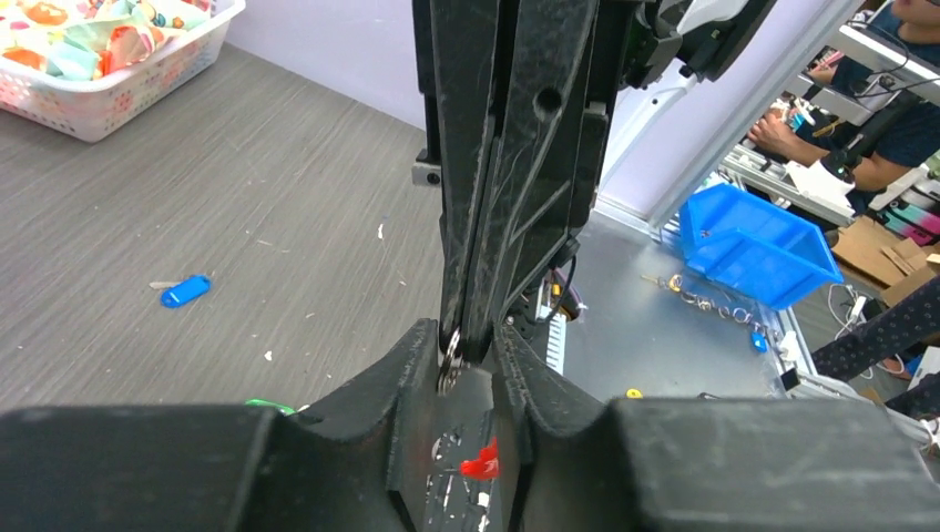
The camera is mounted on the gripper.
In the pointing direction, the distance still to close between the jaws and the tiny blue-headed key at (194,287) is 21.9 cm.
The tiny blue-headed key at (194,287) is positioned to the gripper's left.
